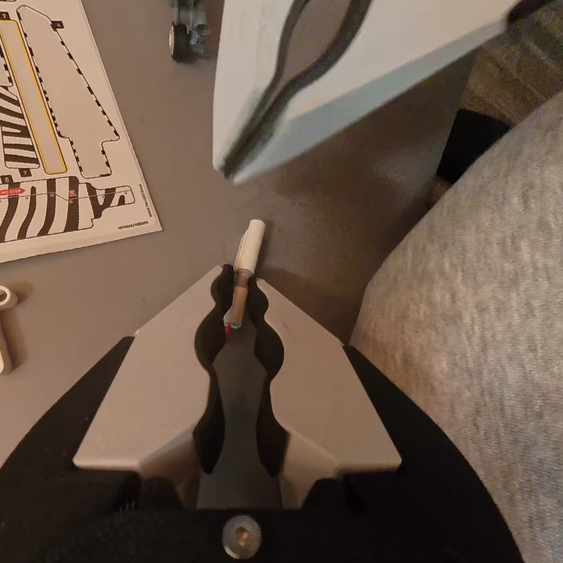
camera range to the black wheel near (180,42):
16.1 cm.
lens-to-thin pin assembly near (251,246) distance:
15.0 cm.
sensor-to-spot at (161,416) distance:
6.8 cm.
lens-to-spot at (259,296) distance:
12.3 cm.
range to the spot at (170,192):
15.3 cm.
